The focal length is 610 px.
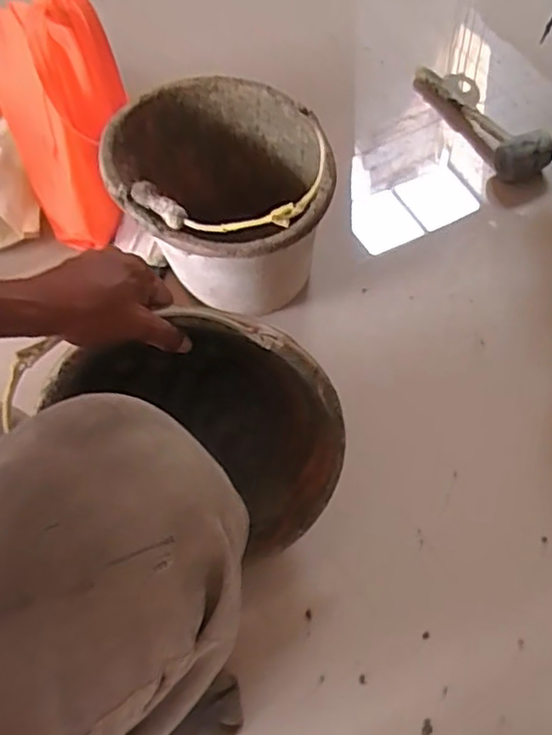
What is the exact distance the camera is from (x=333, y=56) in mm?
1401

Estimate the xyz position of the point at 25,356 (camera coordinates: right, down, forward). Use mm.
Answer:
(-184, 2, 528)

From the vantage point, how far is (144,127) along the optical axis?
0.876 m

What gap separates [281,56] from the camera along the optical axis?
1506mm

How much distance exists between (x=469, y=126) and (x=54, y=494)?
40.45 inches

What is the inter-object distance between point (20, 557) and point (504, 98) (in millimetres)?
1200

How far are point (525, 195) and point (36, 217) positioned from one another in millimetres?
749

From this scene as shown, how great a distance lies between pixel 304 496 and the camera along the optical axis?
0.660 meters

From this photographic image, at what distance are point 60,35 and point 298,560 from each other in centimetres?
66.1

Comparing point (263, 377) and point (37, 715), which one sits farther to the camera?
point (263, 377)

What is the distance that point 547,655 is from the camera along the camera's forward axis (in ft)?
2.017

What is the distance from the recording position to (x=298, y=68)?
149.7cm

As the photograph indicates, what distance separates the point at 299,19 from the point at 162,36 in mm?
323

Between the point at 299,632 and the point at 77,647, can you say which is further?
the point at 299,632

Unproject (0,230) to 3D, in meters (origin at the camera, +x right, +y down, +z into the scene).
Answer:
(-0.367, -0.170, 1.000)

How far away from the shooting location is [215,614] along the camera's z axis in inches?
12.46

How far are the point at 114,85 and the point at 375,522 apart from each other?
0.659 metres

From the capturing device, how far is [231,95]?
89.9cm

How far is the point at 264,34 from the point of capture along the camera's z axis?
1504 mm

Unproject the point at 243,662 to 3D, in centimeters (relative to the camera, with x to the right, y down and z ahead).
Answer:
(-3.5, 34.3, 66.4)
